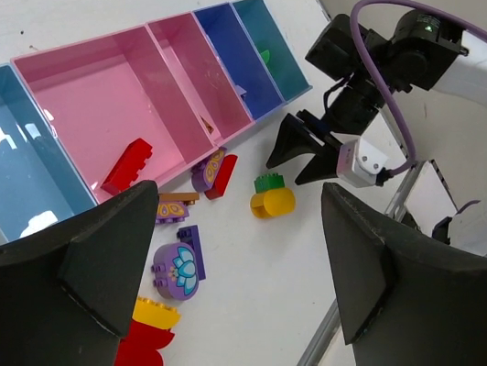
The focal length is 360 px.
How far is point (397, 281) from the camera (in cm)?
7.1
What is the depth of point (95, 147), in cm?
40.9
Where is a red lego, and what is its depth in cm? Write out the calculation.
Position in the image: (132, 161)
Endpoints: (110, 194), (145, 142)
Size in pixels = sqrt((145 - 110)**2 + (194 - 142)**2) = 63 px
Actual size ~ 6.8 cm
Depth = focal length * actual size / size in pixels = 360 * 6.8 / 63 = 38.9 cm
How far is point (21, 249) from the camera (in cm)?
7.8
